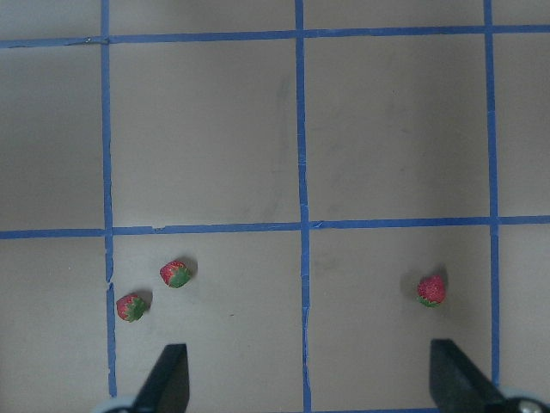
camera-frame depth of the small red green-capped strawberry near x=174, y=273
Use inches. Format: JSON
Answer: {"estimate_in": 18.4}
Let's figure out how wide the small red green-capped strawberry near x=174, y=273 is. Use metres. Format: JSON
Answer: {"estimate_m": 0.029}
